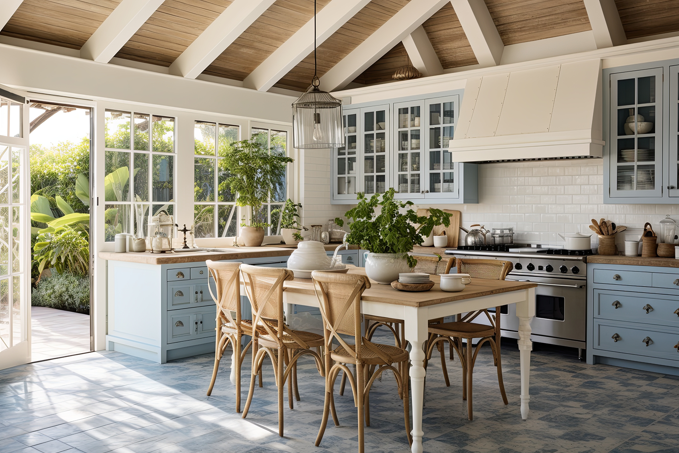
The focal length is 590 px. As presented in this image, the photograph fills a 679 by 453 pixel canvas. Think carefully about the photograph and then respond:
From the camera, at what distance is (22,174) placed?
5140mm

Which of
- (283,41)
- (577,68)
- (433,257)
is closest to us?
(433,257)

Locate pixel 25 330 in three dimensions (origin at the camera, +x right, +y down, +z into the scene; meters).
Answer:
(-2.73, 0.90, 5.17)

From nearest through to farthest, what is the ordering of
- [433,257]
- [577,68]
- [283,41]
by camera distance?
[433,257] → [577,68] → [283,41]

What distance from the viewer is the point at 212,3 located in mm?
5621

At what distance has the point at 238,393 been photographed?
3.91 metres

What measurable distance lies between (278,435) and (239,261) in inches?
102

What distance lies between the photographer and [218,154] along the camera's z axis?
6644mm

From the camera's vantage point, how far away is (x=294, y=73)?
724cm

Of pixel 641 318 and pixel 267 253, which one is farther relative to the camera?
pixel 267 253

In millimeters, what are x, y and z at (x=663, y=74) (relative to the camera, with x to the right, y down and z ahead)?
(2819, -1318, 5177)

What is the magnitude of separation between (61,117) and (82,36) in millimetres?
4677

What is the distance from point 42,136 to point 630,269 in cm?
884

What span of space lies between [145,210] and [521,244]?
393 centimetres

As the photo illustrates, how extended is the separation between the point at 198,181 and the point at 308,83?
206 cm

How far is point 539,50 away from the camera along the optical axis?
626 cm

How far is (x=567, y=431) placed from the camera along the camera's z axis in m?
3.58

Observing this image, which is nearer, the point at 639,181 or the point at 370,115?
the point at 639,181

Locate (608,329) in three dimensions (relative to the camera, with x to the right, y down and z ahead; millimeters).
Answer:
(2332, 897, 5165)

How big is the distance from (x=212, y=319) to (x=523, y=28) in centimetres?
437

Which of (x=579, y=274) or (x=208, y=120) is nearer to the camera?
(x=579, y=274)

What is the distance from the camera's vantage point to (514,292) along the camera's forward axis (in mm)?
3778

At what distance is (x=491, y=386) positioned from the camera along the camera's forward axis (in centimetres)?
456
